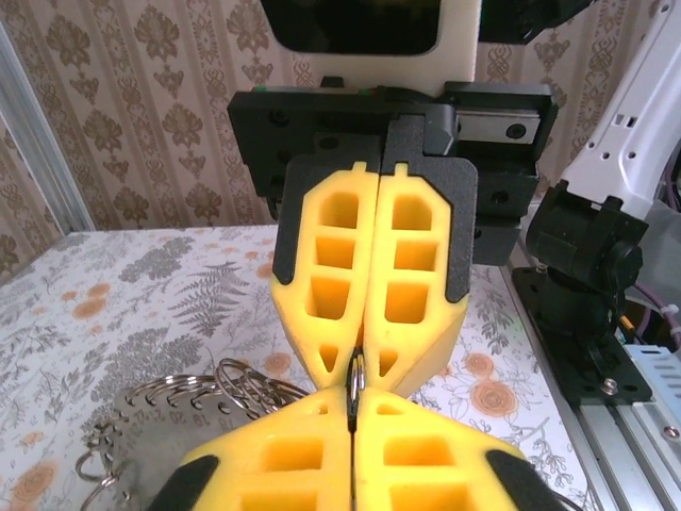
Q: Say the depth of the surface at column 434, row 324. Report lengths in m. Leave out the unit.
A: 0.100
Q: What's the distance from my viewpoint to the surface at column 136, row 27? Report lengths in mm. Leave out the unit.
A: 598
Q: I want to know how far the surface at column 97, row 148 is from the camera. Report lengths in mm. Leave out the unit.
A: 706
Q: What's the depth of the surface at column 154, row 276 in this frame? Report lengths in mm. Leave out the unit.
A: 587
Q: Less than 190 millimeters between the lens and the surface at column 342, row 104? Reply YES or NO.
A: YES.
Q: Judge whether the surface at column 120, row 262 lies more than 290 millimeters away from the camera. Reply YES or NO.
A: YES.
